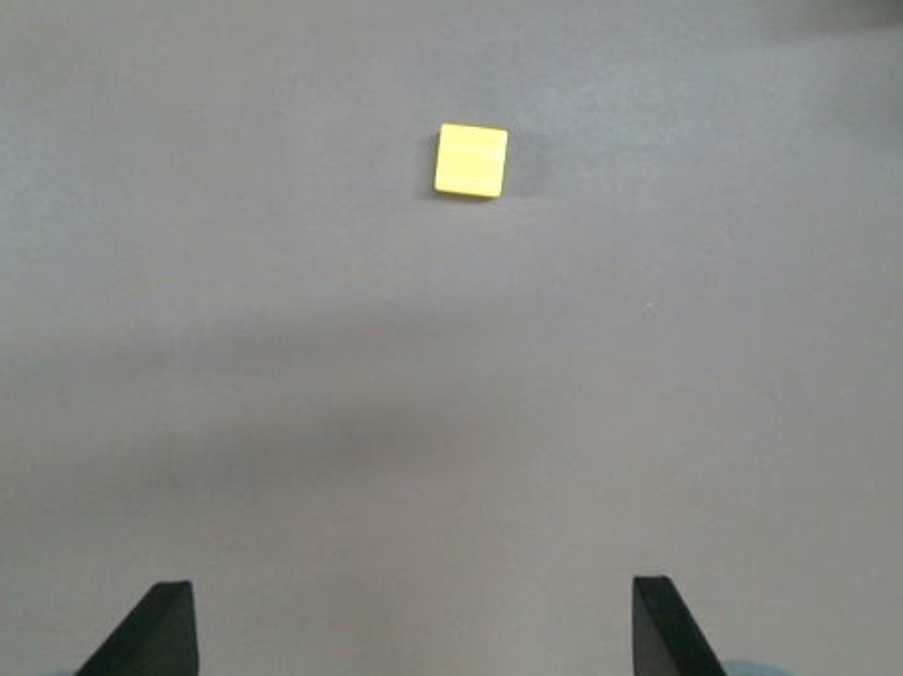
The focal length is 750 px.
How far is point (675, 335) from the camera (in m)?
0.614
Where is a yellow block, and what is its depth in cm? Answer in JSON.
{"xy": [469, 150], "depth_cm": 55.2}
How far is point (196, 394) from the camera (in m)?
0.625
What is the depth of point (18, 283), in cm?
61.1
